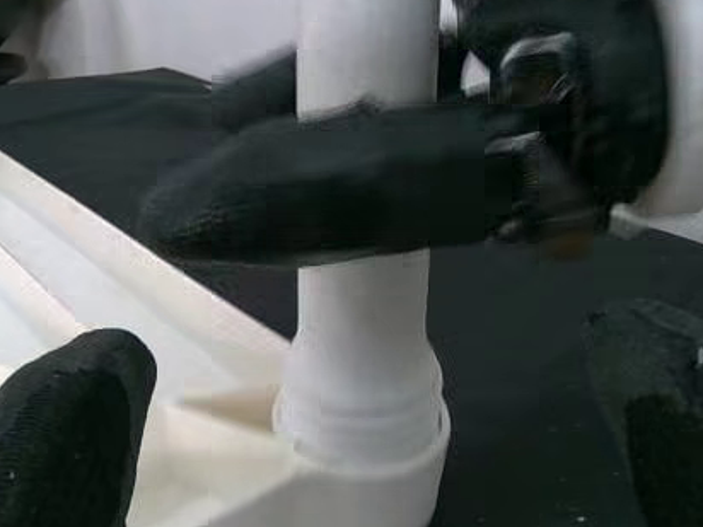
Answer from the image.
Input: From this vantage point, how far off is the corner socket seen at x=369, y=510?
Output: About 198 mm.
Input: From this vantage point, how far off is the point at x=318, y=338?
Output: About 189 mm.
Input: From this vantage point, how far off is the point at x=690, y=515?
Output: About 75 mm.
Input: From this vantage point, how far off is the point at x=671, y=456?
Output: About 79 mm.
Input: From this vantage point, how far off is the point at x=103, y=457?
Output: About 78 mm.
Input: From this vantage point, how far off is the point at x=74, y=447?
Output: About 72 mm.
